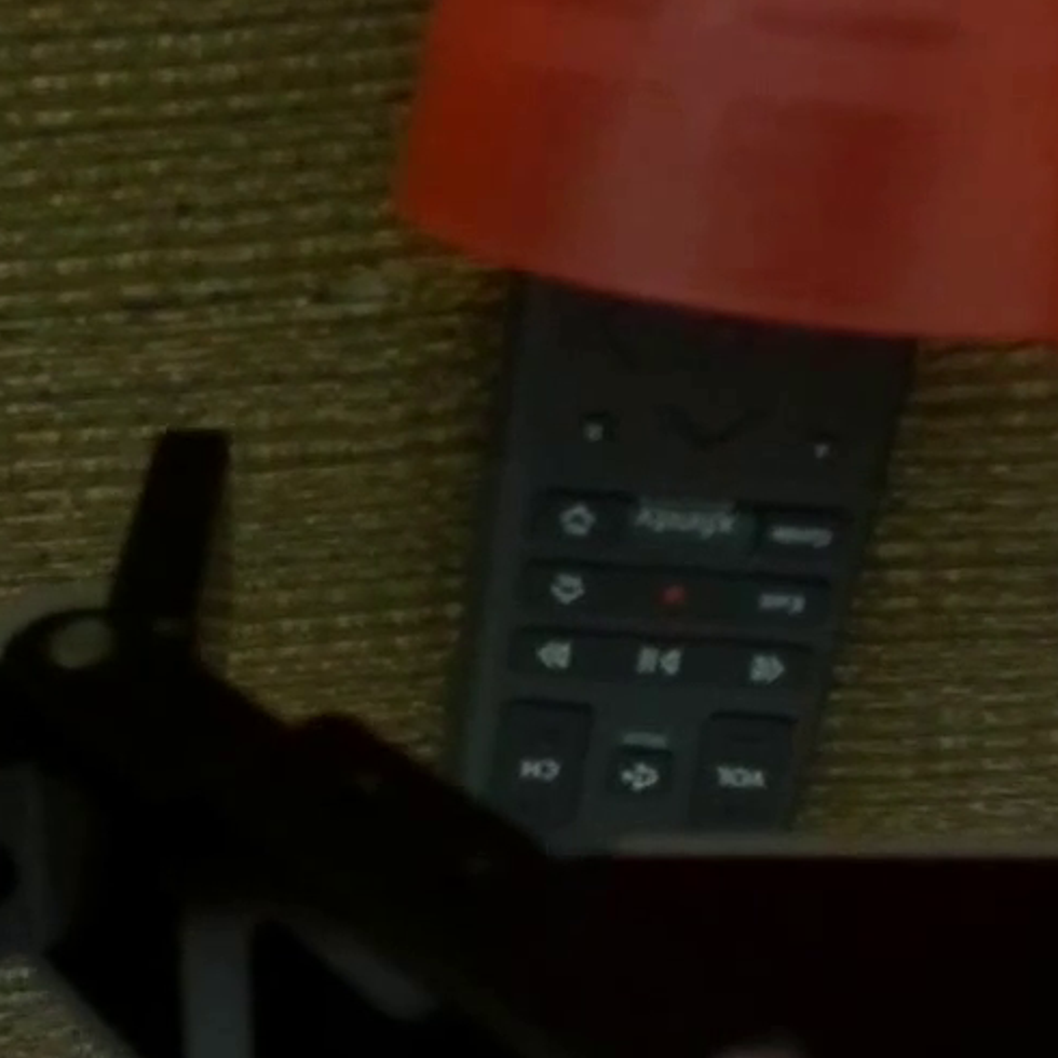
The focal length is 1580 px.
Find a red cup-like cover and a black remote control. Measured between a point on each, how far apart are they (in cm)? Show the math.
Red cup-like cover: at (832, 85), depth ≈ 12.1 cm
Black remote control: at (698, 430), depth ≈ 17.6 cm
Offset in the image plane ≈ 3.0 cm
Depth offset = 17.6 - 12.1 = 5.5 cm
Straight-line distance = √(offset in the image plane² + depth offset²) = √(3.0² + 5.5²) = 6.3 cm
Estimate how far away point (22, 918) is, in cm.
11.6
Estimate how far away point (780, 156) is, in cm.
12.2
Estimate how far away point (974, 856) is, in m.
0.096
